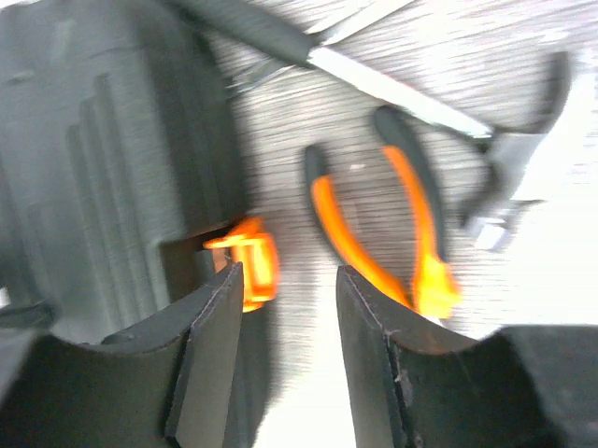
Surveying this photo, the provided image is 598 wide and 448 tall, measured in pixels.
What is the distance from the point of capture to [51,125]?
0.512 ft

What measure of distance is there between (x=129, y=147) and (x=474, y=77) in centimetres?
13.9

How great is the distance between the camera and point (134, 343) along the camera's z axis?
6.7cm

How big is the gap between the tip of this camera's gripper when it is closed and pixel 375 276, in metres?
0.042

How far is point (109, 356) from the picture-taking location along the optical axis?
43mm

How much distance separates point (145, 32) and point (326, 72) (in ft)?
0.255

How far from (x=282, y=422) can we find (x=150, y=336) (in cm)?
19.0

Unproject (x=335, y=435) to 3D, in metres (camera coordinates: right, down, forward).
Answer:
(0.025, 0.124, 0.218)

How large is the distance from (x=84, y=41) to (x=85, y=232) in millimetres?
79

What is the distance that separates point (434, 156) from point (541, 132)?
40 mm

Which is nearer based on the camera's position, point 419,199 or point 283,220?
point 419,199

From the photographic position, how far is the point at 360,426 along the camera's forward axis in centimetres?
9.5

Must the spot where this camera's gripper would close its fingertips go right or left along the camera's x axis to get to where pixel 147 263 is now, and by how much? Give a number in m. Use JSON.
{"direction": "left", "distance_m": 0.059}

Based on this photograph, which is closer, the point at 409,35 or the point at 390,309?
the point at 390,309

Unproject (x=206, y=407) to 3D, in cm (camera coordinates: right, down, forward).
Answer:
(-2.1, 4.3, 8.7)

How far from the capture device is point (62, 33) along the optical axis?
14.1cm

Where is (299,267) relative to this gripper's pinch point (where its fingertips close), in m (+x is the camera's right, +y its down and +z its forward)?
(0.005, 0.003, 0.051)

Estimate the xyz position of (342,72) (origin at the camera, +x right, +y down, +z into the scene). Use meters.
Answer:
(0.022, -0.069, 0.162)

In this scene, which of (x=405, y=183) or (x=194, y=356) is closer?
(x=194, y=356)

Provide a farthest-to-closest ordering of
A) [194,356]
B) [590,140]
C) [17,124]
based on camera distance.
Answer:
[17,124]
[590,140]
[194,356]

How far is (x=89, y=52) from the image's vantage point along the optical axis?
0.139 metres

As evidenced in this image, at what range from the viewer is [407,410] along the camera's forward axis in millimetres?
61

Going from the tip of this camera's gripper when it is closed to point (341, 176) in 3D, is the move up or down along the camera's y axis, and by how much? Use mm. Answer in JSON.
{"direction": "up", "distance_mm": 43}

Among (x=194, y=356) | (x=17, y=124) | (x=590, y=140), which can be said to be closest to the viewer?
(x=194, y=356)

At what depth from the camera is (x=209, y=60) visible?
175mm

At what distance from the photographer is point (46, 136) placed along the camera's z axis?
159mm

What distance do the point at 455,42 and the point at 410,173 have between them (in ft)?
0.181
